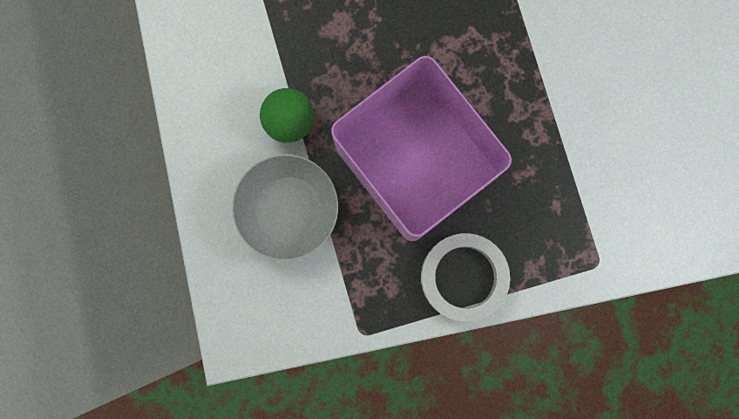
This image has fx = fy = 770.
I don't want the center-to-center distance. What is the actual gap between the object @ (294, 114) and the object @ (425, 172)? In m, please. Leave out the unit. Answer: 0.03
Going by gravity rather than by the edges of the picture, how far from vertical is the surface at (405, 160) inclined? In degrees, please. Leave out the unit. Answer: 90
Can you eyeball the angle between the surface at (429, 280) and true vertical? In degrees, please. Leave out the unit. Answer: 90
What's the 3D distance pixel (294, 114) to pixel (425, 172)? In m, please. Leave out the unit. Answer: 0.18
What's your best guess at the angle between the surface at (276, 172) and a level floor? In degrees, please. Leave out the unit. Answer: 51
